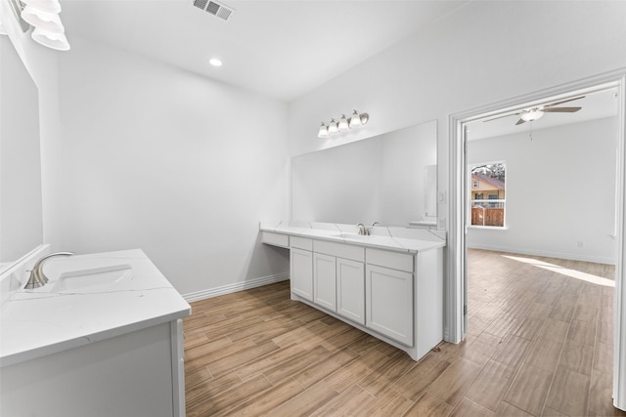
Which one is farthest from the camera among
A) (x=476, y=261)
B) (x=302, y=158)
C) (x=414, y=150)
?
(x=476, y=261)

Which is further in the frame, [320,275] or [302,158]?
[302,158]

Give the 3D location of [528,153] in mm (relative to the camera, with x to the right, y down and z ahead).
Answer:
(4805, -1220, 5531)

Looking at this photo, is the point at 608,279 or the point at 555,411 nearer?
the point at 555,411

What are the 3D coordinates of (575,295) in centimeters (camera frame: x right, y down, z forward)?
(331, 110, 313)

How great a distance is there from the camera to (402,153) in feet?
8.30

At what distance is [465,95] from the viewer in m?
2.06

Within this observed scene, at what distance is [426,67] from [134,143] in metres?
3.09

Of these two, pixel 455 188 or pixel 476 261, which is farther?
pixel 476 261

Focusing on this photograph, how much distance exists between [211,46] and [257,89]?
3.25 ft

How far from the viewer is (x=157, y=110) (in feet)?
9.37

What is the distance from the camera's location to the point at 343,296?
95.8 inches

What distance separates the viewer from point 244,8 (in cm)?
209

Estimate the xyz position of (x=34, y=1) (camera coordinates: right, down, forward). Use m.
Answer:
(-1.37, -1.02, 1.22)

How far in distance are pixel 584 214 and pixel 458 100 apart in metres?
5.13

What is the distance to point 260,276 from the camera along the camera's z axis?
12.2ft

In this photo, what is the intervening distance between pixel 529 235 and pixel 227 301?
6478 millimetres

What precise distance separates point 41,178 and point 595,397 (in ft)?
12.5

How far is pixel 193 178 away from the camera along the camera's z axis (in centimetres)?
310

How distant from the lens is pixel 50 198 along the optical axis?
192 centimetres

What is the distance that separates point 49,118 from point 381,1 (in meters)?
2.83

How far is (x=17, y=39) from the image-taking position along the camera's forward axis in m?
1.29

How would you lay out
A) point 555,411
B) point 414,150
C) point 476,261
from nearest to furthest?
point 555,411, point 414,150, point 476,261
